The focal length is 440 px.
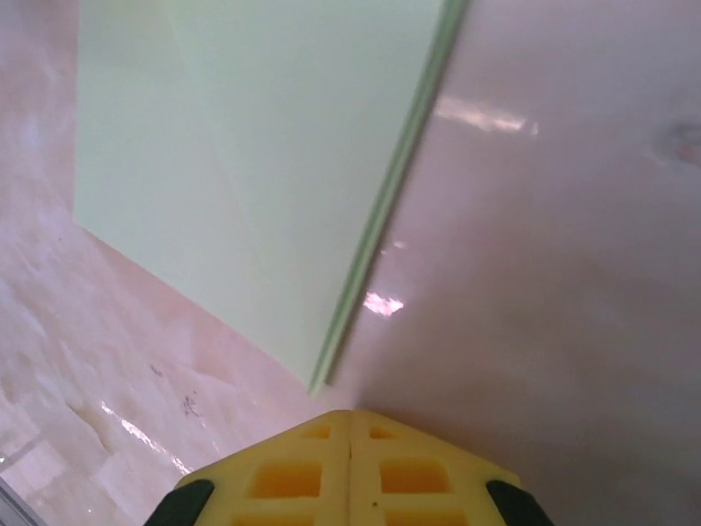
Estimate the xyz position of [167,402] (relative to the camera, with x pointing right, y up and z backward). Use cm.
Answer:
(-5.2, -4.0, -12.3)

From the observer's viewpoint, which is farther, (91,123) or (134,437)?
(134,437)

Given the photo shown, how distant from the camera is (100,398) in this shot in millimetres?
143

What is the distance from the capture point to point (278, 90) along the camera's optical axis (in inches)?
3.23

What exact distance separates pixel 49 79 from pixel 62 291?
0.212 feet

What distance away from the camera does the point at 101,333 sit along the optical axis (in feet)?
0.44

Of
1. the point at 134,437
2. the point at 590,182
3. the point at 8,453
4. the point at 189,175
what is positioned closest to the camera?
the point at 590,182

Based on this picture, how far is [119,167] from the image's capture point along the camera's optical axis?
0.362ft

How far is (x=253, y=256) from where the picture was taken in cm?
9.4

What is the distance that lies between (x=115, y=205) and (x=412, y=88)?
0.281ft

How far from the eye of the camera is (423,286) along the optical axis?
76 mm

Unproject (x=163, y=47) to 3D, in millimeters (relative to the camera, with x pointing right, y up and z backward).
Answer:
(-40, 47, -94)

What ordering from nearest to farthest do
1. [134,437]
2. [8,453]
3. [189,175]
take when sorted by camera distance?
[189,175] < [134,437] < [8,453]

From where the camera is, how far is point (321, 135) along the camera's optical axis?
8.0 centimetres

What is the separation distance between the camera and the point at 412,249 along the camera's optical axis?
7.6 cm

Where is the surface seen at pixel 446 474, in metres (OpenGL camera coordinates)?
(0.015, -0.033, -0.066)

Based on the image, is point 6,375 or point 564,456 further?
point 6,375

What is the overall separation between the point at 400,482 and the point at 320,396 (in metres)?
0.03

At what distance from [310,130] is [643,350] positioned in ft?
0.21

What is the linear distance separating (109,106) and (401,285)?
0.281ft

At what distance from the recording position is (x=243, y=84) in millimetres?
86

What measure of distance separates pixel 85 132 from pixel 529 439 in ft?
0.41

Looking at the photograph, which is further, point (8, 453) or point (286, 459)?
point (8, 453)
